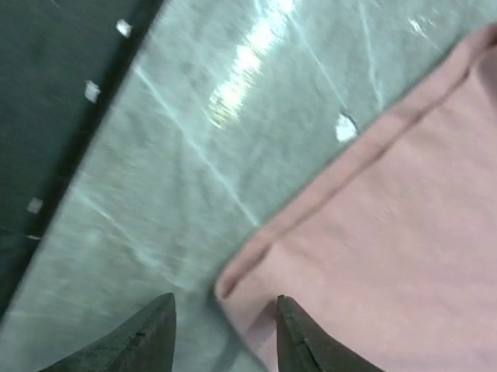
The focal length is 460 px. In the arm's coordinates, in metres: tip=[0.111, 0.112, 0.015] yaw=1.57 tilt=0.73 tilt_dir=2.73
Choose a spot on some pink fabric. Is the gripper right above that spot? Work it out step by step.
Pink fabric: at (439, 248)
Going straight down, the gripper lands at: (216, 299)
Gap right in the picture ≈ 0.094 m
Gap up in the picture ≈ 0.012 m
Picture right, in the arm's axes = (cos(yaw), sin(yaw)) = (cos(1.57), sin(1.57)) = (0.001, 1.000)
Picture up, in the arm's axes = (-sin(yaw), cos(yaw)) = (-1.000, 0.001)
Move = gap right * picture right + gap up * picture up = 0.094 * (0.001, 1.000) + 0.012 * (-1.000, 0.001) = (-0.012, 0.094) m
New position = tip + move = (0.111, 0.112) + (-0.012, 0.094) = (0.099, 0.206) m
Length of the move = sqrt((-0.012)^2 + 0.094^2) = 0.095 m
Lined up (within 0.02 m)? 0.095 >= 0.02, so no
